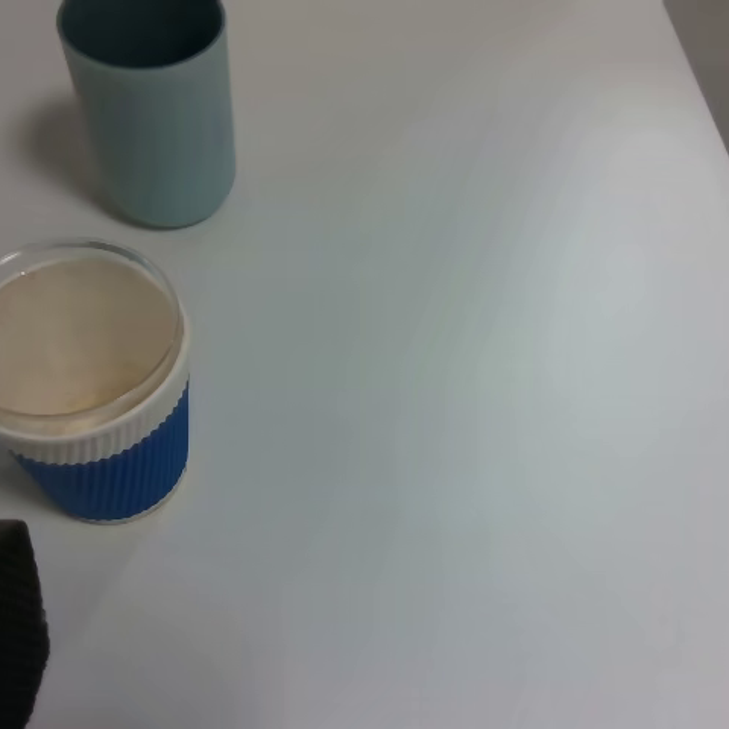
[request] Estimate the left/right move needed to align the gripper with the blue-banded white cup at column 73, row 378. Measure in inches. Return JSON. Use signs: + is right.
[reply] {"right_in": -4.6}
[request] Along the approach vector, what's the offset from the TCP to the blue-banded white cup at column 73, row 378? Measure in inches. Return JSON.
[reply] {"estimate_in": 8.3}
